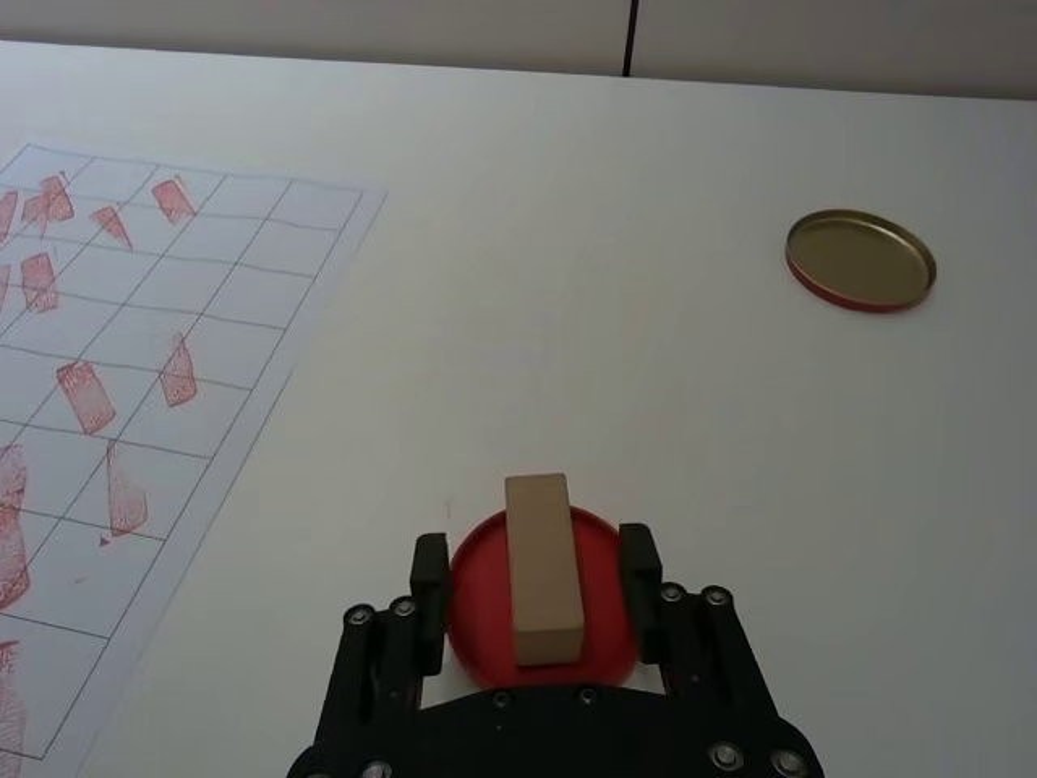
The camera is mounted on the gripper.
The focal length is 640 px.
1. What's the physical length of the stamp near (543, 571)?
It's 5.0 centimetres long.
2. Give the 3D distance separating the stamp near (543, 571) and the paper near (148, 407).
Somewhere around 17.5 centimetres.
3. Would a 3 centimetres slot accommodate the stamp near (543, 571) widthwise? Answer yes or no.
yes
4. Depth reading at the stamp near (543, 571)?
Maybe 17.3 centimetres.
5. Need depth of the paper near (148, 407) from the camera.
It's roughly 24.9 centimetres from the lens.
